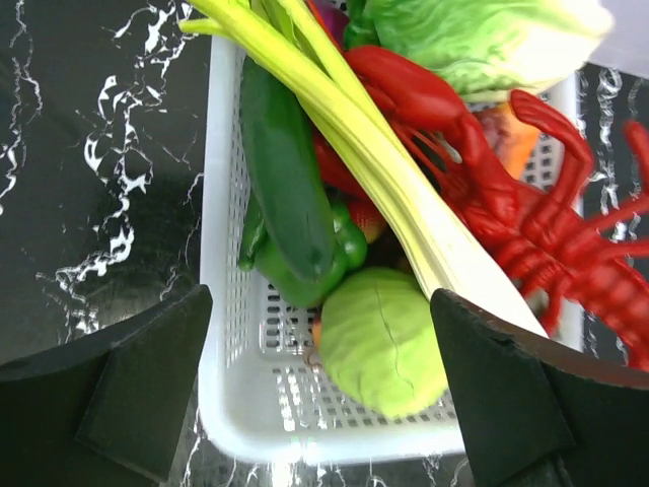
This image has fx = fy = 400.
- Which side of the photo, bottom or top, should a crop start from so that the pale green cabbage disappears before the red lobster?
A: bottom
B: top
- A
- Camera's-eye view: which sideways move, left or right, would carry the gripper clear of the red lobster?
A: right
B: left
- B
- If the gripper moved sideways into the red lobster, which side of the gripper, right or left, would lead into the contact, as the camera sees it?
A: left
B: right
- B
